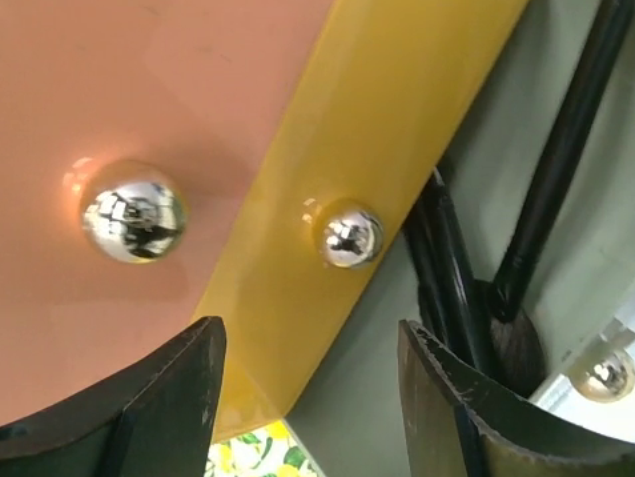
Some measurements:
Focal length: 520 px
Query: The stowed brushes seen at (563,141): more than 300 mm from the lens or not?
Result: No.
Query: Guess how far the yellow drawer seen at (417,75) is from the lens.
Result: 158 mm.
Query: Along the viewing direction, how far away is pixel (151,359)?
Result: 109 mm.
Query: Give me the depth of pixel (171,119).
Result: 117 mm.
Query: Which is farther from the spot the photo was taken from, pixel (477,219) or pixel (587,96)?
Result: Pixel (477,219).
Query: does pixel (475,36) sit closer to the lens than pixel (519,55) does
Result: Yes.
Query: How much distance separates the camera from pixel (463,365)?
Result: 105 mm.
